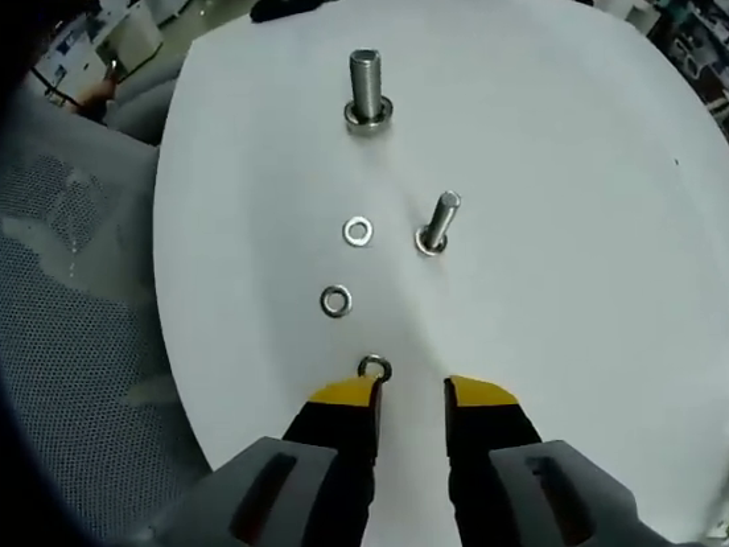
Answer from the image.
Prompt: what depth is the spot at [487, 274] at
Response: Around 15.8cm

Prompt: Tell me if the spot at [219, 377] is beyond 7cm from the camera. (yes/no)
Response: Yes

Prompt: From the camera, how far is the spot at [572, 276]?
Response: Around 15.1cm

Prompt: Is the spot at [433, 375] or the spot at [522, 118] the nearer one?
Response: The spot at [433, 375]

